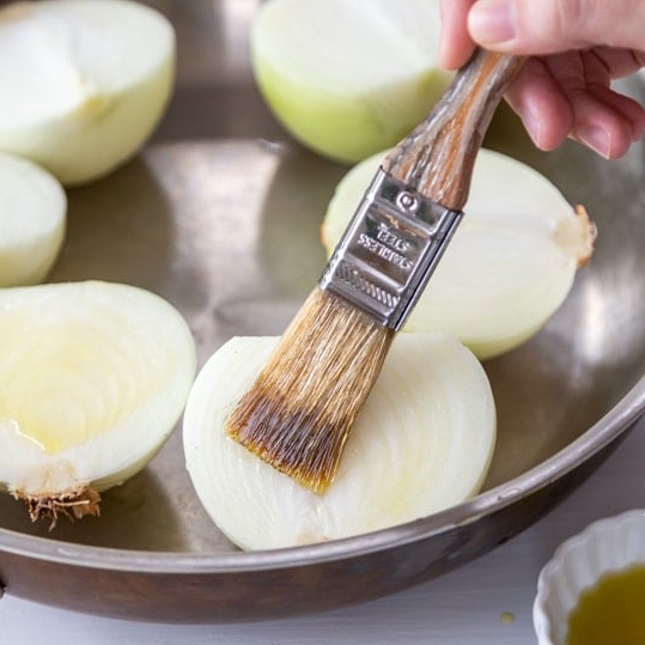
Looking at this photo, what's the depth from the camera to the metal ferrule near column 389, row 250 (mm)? About 480 mm.
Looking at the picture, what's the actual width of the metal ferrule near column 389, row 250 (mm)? About 24 mm.
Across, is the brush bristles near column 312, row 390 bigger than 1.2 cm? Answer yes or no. Yes.
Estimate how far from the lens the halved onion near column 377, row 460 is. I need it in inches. About 19.2 in.
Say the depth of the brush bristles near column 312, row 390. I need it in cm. About 48.3 cm.
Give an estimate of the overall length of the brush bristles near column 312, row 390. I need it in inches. About 1.8 in.
